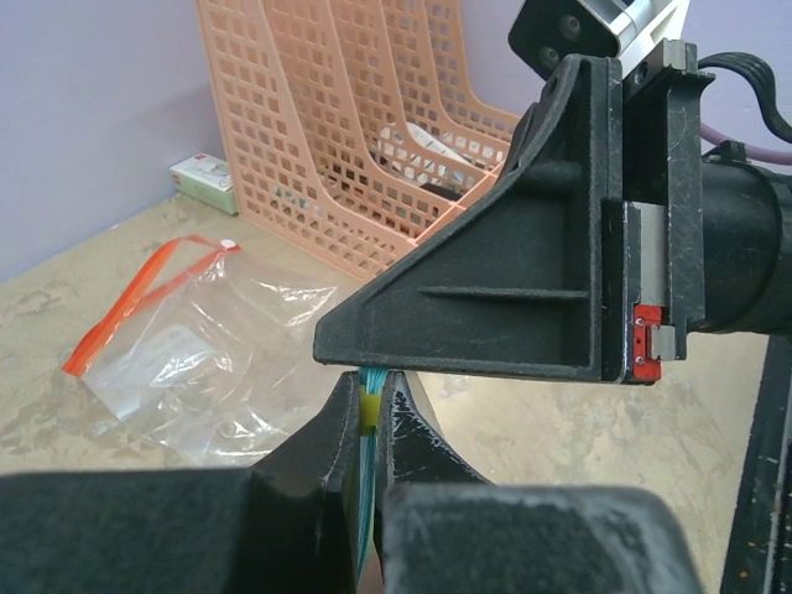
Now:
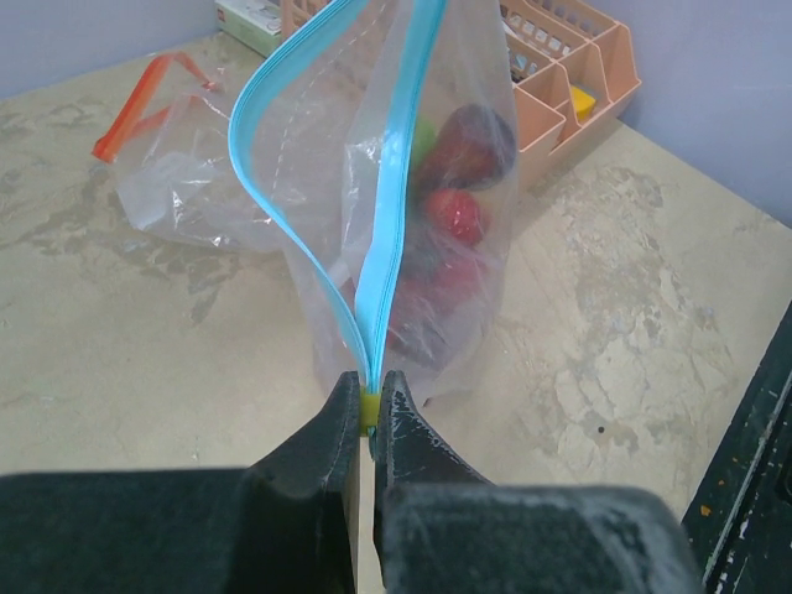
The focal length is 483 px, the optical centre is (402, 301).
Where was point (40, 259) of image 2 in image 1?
[8, 460]
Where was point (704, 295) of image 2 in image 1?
[679, 368]
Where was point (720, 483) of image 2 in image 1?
[743, 575]
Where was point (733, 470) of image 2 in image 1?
[752, 557]
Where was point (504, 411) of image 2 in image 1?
hidden
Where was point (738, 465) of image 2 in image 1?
[756, 550]
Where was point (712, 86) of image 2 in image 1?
hidden
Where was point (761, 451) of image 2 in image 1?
[776, 529]
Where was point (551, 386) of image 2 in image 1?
hidden
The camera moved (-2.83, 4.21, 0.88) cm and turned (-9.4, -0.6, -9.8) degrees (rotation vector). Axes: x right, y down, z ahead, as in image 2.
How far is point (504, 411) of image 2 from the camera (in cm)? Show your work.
Same point in image 1: hidden, so can't triangulate
Depth by eye ≈ 37.7 cm
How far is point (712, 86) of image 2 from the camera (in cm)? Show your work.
Same point in image 1: hidden, so can't triangulate
Depth by eye ≈ 57.9 cm
